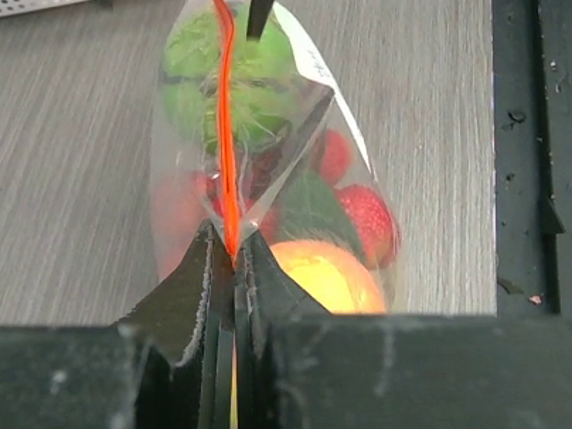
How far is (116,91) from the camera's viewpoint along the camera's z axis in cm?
47.3

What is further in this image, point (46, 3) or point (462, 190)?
point (46, 3)

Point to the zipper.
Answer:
(224, 95)

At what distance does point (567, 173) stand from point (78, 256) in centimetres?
38.0

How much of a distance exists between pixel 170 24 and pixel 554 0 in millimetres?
354

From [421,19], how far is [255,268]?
45.5cm

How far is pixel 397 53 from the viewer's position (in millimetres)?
489

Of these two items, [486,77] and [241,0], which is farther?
[486,77]

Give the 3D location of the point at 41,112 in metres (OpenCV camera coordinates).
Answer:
(-0.213, -0.088, 0.465)

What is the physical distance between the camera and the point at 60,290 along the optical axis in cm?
40.3

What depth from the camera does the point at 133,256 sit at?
0.414 meters

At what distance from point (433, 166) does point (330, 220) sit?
9.26 inches

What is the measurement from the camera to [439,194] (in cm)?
43.5

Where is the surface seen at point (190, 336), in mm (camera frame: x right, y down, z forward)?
(-13, 17, 77)

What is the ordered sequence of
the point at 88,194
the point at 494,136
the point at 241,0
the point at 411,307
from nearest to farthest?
the point at 241,0 → the point at 411,307 → the point at 88,194 → the point at 494,136

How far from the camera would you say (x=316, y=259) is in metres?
0.217

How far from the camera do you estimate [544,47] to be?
49.1cm

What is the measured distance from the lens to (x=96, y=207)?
430 millimetres
